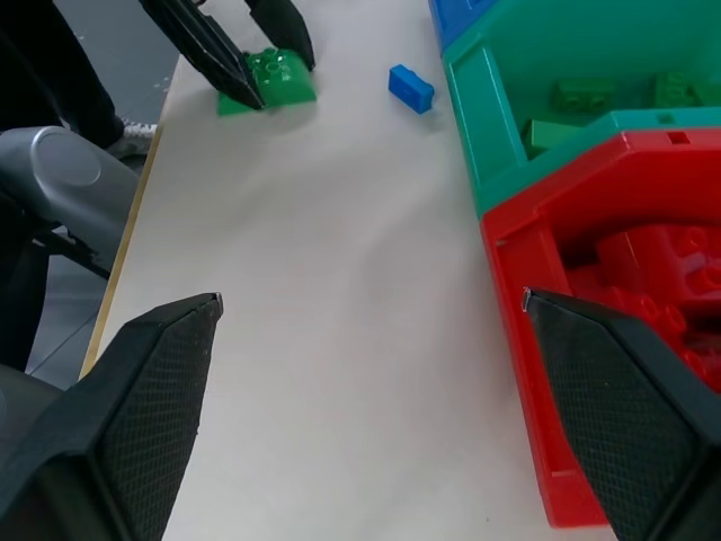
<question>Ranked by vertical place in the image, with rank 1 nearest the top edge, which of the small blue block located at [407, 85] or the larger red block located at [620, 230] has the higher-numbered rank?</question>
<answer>The larger red block.</answer>
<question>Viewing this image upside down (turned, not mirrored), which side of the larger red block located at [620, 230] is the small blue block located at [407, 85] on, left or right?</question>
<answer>Right.</answer>
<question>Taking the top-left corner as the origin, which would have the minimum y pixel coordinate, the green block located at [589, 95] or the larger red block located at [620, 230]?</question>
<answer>The green block.</answer>
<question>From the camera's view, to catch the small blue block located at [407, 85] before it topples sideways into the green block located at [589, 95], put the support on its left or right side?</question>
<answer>Right.</answer>
